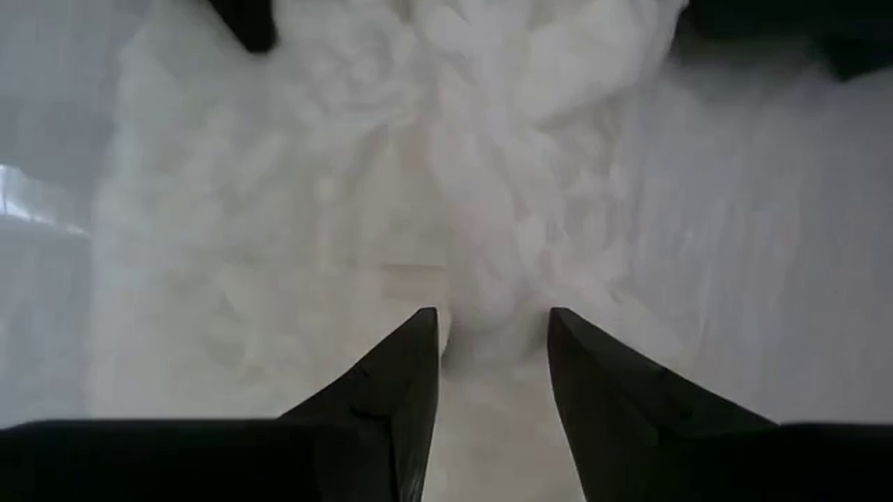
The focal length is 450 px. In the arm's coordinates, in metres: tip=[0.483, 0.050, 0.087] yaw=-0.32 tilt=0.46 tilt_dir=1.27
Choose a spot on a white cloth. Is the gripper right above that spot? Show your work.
White cloth: pixel (487, 251)
Spot straight below the gripper: (477, 316)
Offset right in the picture: about 0.004 m
Offset up in the picture: about 0.024 m
Picture right, in the arm's axes = (cos(yaw), sin(yaw)) = (cos(-0.32), sin(-0.32)) = (0.949, -0.315)
Picture up, in the arm's axes = (-sin(yaw), cos(yaw)) = (0.315, 0.949)
Move = offset right * picture right + offset up * picture up = 0.004 * (0.949, -0.315) + 0.024 * (0.315, 0.949) = (0.011, 0.022) m
Target = tip + move = (0.483, 0.050) + (0.011, 0.022) = (0.494, 0.072) m
Distance to move = sqrt(0.011^2 + 0.022^2) = 0.025 m
Lined up (within 0.02 m)? 0.025 >= 0.02, so no
